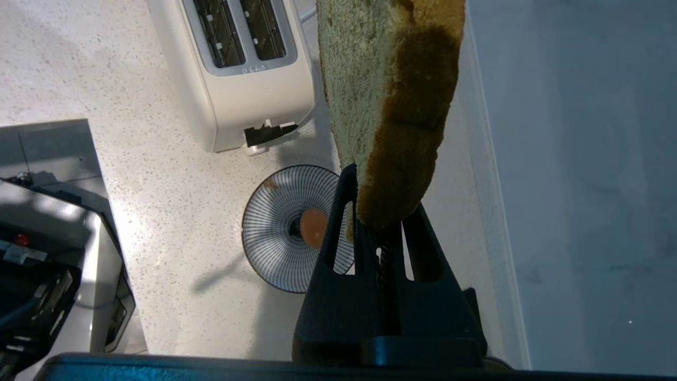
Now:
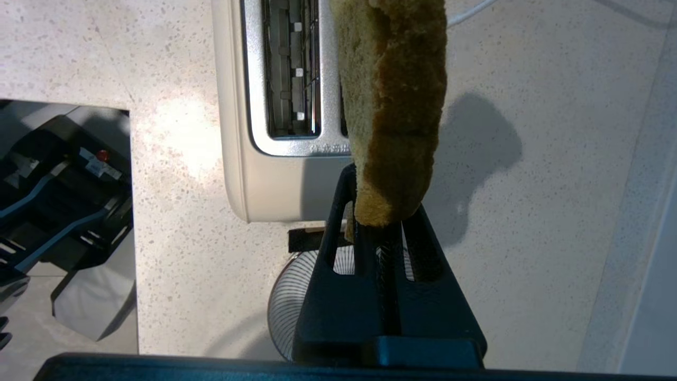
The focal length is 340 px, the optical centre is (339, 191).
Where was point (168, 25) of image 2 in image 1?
[105, 49]
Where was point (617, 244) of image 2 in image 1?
[469, 141]
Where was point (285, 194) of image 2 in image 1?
[233, 101]
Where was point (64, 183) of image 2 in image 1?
out of view
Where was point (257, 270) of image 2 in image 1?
[223, 225]
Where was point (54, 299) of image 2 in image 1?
out of view
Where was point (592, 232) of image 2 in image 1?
[451, 138]
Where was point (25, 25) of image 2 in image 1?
out of view
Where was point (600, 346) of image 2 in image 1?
[490, 216]
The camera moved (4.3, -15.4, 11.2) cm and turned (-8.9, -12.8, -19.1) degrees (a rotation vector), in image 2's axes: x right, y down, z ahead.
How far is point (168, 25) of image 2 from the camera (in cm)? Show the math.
Match in image 1: (105, 49)
Lens distortion: small
Without the rotation = (105, 49) rotated by (8.9, 12.8, 19.1) degrees = (251, -56)
Shift in x = 251 - 168 = 83 px
Pixels from centre = 251 - 339 = -88 px
Depth = (focal length · move right - pixels from centre · move ahead) / shift = (340 · 4.3 - (-88) · 11.2) / 83 = (1462 - (-985.6)) / 83 = 2447.6 / 83 = 29.5 cm
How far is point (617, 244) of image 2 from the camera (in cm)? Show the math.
Match in image 1: (469, 141)
Lens distortion: small
Without the rotation = (469, 141) rotated by (8.9, 12.8, 19.1) degrees = (591, 143)
Shift in y = 143 - 244 = -101 px
Pixels from centre = 143 - 191 = -48 px
Depth = (focal length · move down - pixels from centre · move ahead) / shift = (340 · (-15.4) - (-48) · 11.2) / (-101) = (-5236 - (-537.6)) / (-101) = -4698.4 / (-101) = 46.5 cm
